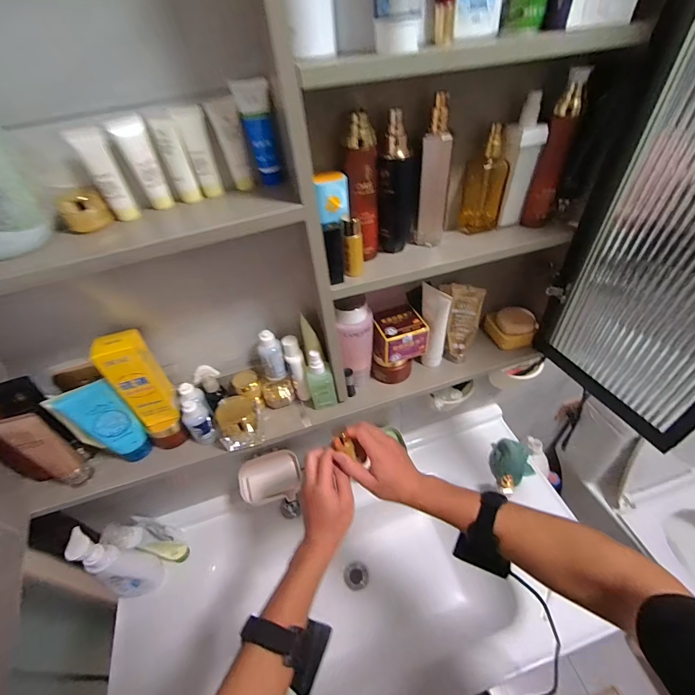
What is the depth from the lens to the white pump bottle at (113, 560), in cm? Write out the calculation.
Opposite edges: (65, 549), (159, 585)
True span across the line of sight ≈ 19.8 cm
Span in the image = √((159 - 65)² + (585 - 549)²) = 101 px
Focal length ≈ 350 px
Distance from the camera = focal length · true span / span in the image = 350 · 19.8 / 101 = 68.6 cm
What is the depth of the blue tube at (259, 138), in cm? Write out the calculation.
Opposite edges: (248, 79), (266, 185)
True span across the line of sight ≈ 11.8 cm
Span in the image = √((266 - 248)² + (185 - 79)²) = 108 px
Distance from the camera = focal length · true span / span in the image = 350 · 11.8 / 108 = 38.2 cm
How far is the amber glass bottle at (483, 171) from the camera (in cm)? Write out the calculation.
Opposite edges: (498, 122), (472, 234)
True span across the line of sight ≈ 15.9 cm
Span in the image = √((498 - 472)² + (234 - 122)²) = 115 px
Distance from the camera = focal length · true span / span in the image = 350 · 15.9 / 115 = 48.4 cm
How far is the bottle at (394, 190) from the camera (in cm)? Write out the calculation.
Opposite edges: (396, 107), (396, 253)
True span across the line of sight ≈ 18.3 cm
Span in the image = 253 - 107 = 146 px
Distance from the camera = focal length · true span / span in the image = 350 · 18.3 / 146 = 43.9 cm
